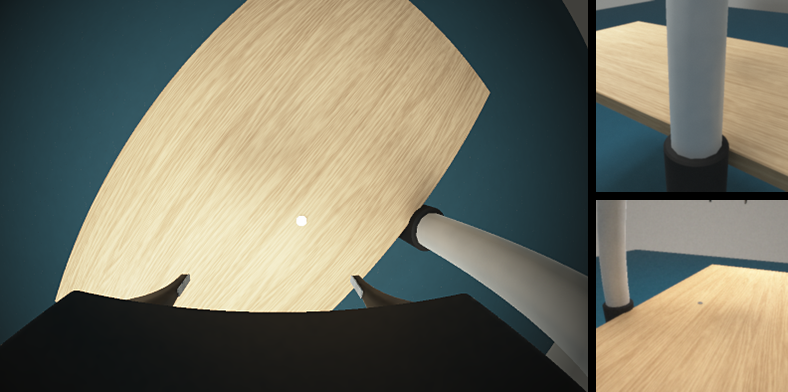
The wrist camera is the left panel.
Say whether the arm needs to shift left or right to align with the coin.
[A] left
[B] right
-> B
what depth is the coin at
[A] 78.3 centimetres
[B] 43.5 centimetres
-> B
